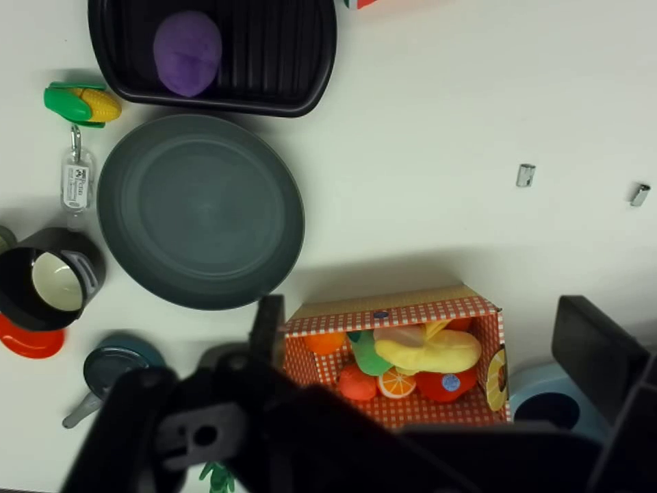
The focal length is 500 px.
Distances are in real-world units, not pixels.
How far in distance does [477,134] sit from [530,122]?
58 millimetres

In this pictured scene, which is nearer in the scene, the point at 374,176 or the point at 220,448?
the point at 220,448

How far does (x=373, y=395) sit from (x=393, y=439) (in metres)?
0.61

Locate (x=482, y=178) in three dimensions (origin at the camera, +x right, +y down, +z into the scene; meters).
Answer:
(0.179, -0.079, 0.588)

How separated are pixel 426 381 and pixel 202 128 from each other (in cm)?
41.3

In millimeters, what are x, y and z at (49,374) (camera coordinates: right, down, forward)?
(-422, 194, 752)

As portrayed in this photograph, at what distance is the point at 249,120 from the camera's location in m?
0.57

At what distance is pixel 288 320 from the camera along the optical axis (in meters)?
0.68

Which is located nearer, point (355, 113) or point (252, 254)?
point (355, 113)

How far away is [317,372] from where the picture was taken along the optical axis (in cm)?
69.8

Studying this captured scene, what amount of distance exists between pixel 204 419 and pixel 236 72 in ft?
1.58

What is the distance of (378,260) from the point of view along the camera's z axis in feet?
2.10

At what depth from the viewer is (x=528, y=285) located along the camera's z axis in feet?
2.12

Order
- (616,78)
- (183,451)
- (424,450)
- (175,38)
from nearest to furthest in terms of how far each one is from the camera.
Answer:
(424,450)
(183,451)
(175,38)
(616,78)

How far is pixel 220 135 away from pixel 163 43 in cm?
11.3

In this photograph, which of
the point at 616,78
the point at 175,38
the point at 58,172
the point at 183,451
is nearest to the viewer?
the point at 183,451

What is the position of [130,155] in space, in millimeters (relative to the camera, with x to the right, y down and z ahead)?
(-229, -105, 576)

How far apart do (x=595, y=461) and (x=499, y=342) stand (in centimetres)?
50.5

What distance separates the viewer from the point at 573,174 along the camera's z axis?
0.58m

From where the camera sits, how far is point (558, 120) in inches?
21.87

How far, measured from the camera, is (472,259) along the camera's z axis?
0.64 meters

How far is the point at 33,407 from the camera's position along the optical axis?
783mm

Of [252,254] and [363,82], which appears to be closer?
[363,82]
